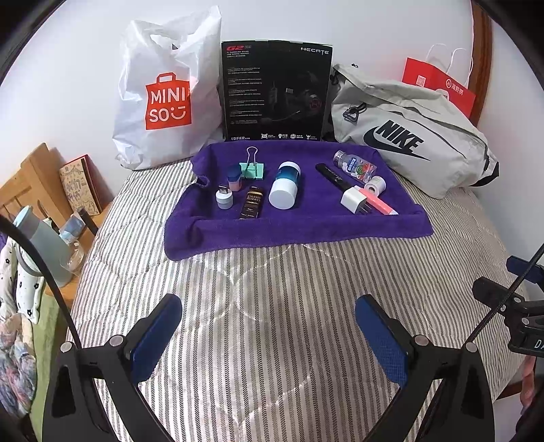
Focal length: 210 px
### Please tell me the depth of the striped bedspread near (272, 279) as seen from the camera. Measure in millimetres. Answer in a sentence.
In this image, the depth of the striped bedspread near (272, 279) is roughly 232 millimetres.

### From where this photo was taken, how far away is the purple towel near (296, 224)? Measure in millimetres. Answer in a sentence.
Measured from the camera, the purple towel near (296, 224) is 238 millimetres away.

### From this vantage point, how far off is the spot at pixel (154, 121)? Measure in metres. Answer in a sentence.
The spot at pixel (154, 121) appears at a camera distance of 0.289 metres.

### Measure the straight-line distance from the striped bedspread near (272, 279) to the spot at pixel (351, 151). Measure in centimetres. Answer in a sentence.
The Euclidean distance from the striped bedspread near (272, 279) to the spot at pixel (351, 151) measures 30.7 centimetres.

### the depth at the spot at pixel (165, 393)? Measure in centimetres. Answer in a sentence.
The z-distance from the camera to the spot at pixel (165, 393) is 14.4 centimetres.

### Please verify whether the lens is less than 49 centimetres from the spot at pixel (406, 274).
yes

